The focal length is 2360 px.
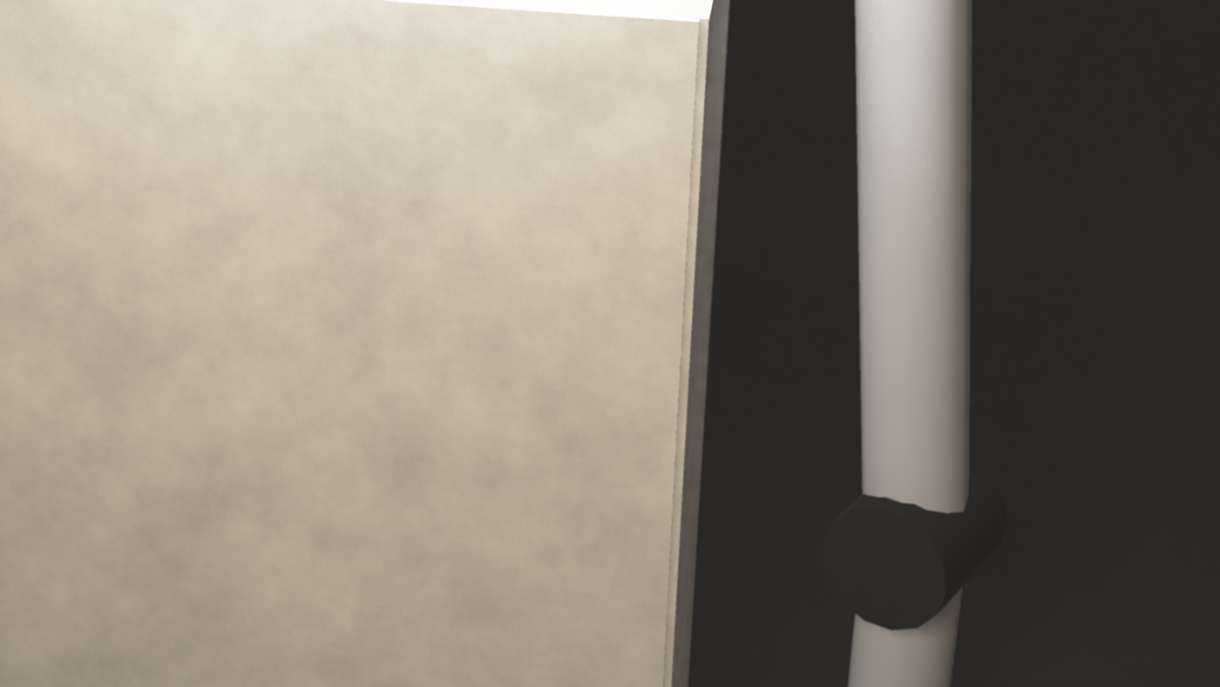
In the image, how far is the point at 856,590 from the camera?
1.606 meters

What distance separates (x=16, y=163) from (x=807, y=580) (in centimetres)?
85.0

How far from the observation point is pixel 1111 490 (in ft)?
6.814

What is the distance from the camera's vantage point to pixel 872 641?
1.635 metres

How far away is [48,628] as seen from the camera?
56.89 inches

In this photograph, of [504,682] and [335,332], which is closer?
[335,332]

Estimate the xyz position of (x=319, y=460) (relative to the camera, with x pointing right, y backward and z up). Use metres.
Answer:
(-0.169, -1.370, -0.068)

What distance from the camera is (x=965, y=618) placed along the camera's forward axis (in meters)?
1.890

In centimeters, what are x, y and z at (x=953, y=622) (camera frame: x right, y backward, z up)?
(23.8, -163.3, -19.3)

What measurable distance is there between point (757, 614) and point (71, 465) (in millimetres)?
676

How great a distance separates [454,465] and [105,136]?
27.1 cm

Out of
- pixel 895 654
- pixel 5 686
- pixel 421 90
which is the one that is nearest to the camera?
pixel 421 90

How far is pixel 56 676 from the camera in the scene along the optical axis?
1.461 meters

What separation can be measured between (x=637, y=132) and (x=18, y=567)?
47.8 cm

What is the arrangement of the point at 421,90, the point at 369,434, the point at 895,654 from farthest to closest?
the point at 895,654, the point at 369,434, the point at 421,90

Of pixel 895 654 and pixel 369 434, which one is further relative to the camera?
pixel 895 654

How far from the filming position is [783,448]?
83.57 inches

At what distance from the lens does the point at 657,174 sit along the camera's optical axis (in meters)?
1.265

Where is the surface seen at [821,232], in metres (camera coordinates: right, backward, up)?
(0.227, -2.539, 0.120)

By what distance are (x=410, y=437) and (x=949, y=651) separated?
0.481m

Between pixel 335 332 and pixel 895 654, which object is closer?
pixel 335 332

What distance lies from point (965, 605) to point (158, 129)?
0.884 meters

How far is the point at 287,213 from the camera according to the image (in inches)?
51.13
